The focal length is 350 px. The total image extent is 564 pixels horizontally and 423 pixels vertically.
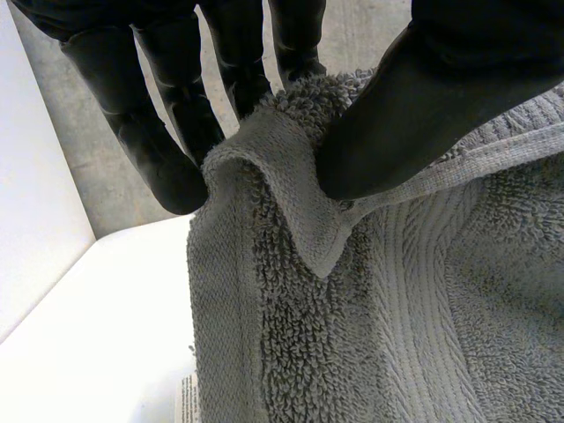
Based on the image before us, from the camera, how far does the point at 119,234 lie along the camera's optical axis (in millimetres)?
650

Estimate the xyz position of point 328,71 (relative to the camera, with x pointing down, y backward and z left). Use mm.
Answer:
(-275, -664, -87)

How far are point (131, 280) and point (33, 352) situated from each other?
0.14 metres

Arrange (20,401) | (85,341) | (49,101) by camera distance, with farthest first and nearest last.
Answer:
(49,101)
(85,341)
(20,401)

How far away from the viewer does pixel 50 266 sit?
502mm

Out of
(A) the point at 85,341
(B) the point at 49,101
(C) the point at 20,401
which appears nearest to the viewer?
(C) the point at 20,401

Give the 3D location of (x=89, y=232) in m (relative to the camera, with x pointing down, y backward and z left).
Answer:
(0.033, -0.639, 0.359)

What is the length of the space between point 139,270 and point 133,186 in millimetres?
217

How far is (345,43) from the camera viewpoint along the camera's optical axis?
660 millimetres

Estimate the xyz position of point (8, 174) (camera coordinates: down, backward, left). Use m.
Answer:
(-0.053, -0.456, 0.365)

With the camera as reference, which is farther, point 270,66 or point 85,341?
point 270,66

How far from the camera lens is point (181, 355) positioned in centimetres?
34.3

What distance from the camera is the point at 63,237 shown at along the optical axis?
55.2 cm

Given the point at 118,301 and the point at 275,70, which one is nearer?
the point at 118,301

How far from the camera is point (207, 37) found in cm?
61.1

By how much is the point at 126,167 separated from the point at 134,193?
5.0cm

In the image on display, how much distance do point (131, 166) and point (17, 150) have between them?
0.621 feet

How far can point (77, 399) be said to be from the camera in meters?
0.31

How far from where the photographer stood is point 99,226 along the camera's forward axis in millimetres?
666

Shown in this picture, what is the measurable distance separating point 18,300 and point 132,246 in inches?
7.41

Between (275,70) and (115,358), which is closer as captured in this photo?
(115,358)

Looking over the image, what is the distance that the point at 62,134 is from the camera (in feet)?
2.01

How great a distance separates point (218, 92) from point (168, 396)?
515mm
